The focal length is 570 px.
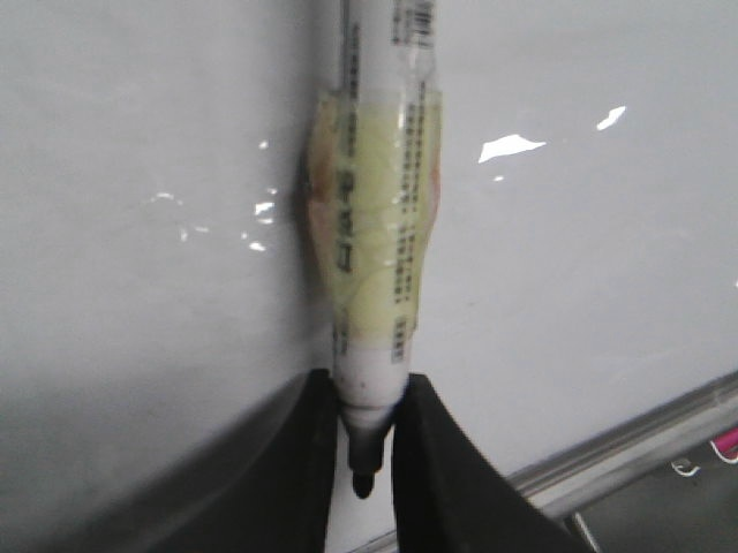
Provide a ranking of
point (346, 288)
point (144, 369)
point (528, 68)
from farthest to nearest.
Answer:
1. point (528, 68)
2. point (144, 369)
3. point (346, 288)

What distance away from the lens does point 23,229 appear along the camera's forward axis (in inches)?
4.41

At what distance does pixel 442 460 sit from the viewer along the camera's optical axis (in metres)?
0.08

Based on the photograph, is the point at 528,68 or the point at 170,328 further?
the point at 528,68

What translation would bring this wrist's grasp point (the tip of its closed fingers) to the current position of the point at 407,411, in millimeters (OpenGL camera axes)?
(7, 5, 17)

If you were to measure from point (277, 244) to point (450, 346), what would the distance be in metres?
0.06

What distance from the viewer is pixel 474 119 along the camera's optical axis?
0.487ft

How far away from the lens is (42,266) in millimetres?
115

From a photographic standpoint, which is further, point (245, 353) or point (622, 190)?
point (622, 190)

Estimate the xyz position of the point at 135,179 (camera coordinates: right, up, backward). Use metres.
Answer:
(-0.048, 0.015, -0.118)

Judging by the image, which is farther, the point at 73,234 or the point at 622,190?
the point at 622,190

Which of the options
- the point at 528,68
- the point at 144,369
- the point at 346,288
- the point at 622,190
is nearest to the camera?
the point at 346,288

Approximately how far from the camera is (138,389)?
0.13 metres

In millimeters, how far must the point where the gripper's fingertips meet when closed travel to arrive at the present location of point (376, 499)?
52

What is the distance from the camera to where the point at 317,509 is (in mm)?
68

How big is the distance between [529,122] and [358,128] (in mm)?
76

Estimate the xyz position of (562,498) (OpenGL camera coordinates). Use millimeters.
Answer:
(59, -75, -175)

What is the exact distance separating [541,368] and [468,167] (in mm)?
69

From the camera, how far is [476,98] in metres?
0.15

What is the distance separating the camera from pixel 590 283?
0.586ft

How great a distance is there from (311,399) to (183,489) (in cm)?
6.1

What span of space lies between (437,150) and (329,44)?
1.61 inches

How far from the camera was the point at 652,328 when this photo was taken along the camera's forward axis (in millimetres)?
194

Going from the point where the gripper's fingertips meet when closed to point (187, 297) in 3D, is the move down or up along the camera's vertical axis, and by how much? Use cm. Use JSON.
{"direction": "up", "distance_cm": 2.3}

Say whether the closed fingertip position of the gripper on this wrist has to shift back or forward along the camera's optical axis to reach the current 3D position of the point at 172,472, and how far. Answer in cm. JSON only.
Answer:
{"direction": "forward", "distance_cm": 1.9}

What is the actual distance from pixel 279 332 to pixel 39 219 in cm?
5.6

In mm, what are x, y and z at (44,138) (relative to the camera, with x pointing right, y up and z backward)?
(-62, 22, -110)
